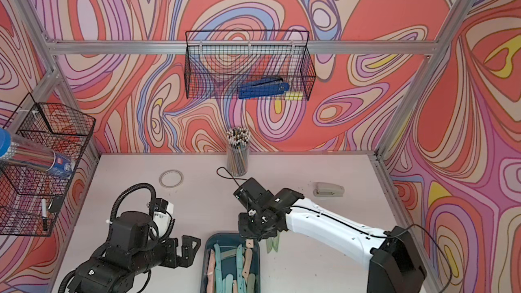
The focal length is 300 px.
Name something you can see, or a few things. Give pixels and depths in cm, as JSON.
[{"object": "masking tape roll", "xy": [182, 178], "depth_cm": 114.7}]
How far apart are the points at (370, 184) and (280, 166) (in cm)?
34.7
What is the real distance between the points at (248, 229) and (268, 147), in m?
0.561
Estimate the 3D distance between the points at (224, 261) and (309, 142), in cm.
62.6
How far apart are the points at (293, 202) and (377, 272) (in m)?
0.203
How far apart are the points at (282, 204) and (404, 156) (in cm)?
76.0
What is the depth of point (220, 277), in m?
0.881
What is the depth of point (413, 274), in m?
0.499
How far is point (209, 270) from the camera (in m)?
0.893
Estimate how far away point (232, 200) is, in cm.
72.0
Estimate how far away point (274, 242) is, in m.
0.970
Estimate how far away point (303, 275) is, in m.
0.907
